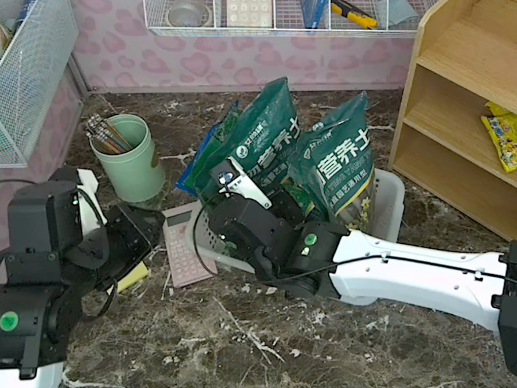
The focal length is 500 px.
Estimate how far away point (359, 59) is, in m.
1.219
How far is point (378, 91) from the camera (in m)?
1.232
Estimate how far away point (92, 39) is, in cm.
116.9
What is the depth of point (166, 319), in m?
0.881
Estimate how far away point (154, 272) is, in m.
0.937
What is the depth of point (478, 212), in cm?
99.6
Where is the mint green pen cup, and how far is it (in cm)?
(138, 175), 97.4 cm
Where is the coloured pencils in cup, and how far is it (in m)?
(108, 137), 0.931 m
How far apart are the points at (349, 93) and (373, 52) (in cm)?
11.3
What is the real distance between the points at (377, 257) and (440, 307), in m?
0.080
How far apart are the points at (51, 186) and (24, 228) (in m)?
0.054
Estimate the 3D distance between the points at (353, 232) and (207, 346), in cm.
43.1
